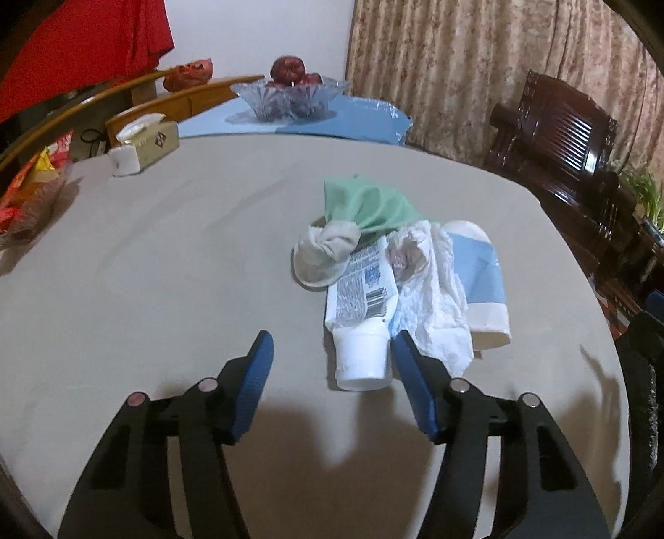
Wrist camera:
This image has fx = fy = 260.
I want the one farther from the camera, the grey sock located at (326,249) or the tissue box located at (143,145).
Comparing how far the grey sock located at (326,249) and the tissue box located at (143,145) are from the camera, the farther is the tissue box.
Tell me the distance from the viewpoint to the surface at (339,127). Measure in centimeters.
In camera coordinates, the surface at (339,127) has a depth of 45.2 cm.
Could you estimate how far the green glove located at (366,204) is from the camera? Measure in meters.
The green glove located at (366,204) has a depth from the camera of 0.162 m.
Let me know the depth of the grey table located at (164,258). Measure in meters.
Relative to the camera, the grey table located at (164,258) sits at a depth of 0.186 m.
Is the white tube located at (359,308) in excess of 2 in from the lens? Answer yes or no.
Yes.
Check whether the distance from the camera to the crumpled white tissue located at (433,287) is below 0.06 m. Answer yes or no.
No.
